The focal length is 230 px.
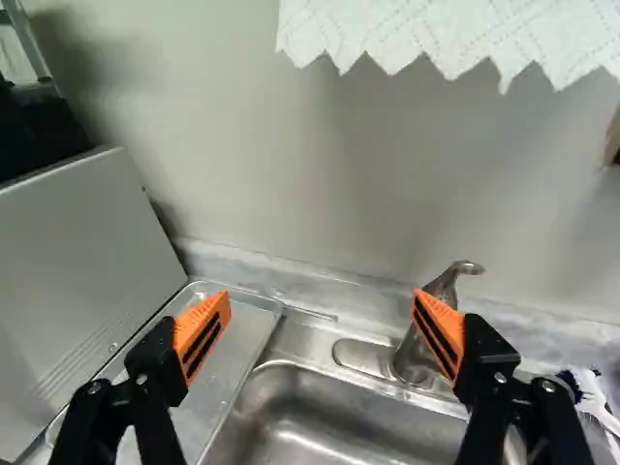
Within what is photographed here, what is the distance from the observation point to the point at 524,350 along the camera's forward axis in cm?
38.8

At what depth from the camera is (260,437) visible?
1.476 feet

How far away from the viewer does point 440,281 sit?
0.27m

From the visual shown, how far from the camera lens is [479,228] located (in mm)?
325

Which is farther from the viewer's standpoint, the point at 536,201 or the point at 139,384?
the point at 536,201

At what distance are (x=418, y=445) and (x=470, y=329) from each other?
16.81 inches

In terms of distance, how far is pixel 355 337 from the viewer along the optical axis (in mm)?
441

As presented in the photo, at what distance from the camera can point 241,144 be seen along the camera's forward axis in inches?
14.04

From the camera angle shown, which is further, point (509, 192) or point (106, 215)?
point (106, 215)

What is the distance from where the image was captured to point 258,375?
395mm

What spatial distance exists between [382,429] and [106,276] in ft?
1.73

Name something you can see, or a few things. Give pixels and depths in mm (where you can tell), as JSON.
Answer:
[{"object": "metal tray", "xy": [253, 325], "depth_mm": 461}, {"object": "brush", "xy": [583, 386]}]

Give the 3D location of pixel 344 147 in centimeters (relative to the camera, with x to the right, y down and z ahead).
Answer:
(3.5, -12.9, 31.5)

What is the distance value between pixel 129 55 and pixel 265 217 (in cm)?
30.8

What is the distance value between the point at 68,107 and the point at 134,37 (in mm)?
135

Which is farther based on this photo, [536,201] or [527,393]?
[536,201]

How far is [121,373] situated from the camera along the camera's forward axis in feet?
1.28

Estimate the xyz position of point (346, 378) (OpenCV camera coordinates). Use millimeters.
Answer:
(46, 229, 385)
